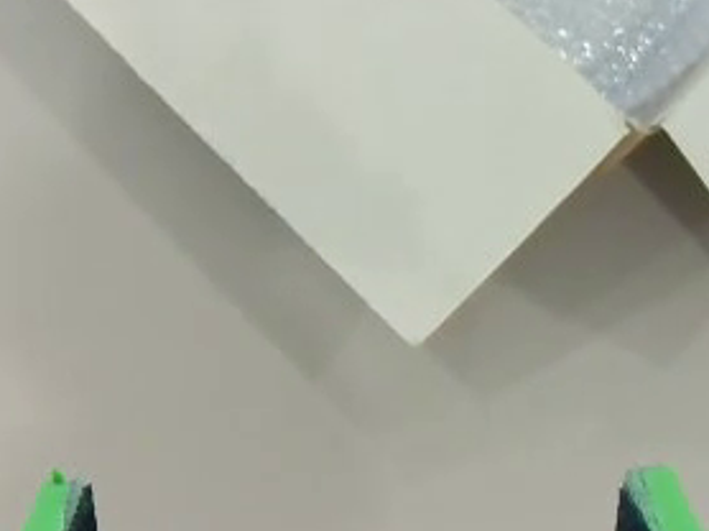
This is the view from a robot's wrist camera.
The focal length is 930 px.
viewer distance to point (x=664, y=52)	17.0 inches
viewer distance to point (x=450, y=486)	17.3 inches
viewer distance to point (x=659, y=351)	17.2 inches
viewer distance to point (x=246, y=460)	17.6 inches
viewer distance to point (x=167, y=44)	15.5 inches
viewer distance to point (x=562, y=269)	17.4 inches
